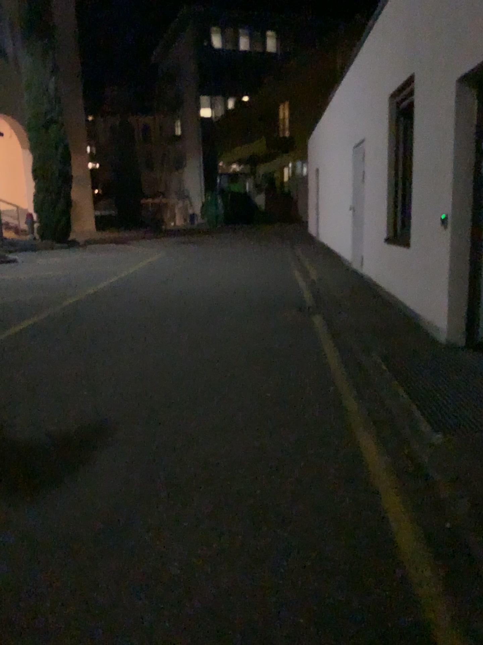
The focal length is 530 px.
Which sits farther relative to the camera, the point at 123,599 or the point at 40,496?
the point at 40,496

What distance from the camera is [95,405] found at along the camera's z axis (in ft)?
11.7

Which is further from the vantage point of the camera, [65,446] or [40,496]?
[65,446]

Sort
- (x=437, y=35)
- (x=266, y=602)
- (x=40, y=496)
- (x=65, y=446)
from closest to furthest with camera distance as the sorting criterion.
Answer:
1. (x=266, y=602)
2. (x=40, y=496)
3. (x=65, y=446)
4. (x=437, y=35)

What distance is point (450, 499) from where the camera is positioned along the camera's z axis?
2391mm

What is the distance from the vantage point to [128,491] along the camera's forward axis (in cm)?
253

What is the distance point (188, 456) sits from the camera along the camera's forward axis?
287 centimetres

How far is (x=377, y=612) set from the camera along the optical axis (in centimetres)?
179

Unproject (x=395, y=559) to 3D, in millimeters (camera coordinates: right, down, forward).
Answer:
(600, 945, 2047)

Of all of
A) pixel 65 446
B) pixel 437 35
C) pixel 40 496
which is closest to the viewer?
pixel 40 496

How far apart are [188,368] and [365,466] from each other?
1929 millimetres

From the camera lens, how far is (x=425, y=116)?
463 centimetres

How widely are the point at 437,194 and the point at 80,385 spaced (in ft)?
10.8

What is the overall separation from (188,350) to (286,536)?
106 inches

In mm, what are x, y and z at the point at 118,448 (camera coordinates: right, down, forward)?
(-686, 746, 2963)

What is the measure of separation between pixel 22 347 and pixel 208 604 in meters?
3.63

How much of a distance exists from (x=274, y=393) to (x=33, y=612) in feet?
7.28

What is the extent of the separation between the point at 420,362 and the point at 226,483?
2186 millimetres

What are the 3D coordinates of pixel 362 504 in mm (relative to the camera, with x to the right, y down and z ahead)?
(556, 859, 2408)

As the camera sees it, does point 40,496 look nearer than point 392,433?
Yes

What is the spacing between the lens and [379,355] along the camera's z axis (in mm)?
4402

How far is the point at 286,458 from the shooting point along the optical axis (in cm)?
284

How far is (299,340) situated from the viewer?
489 cm
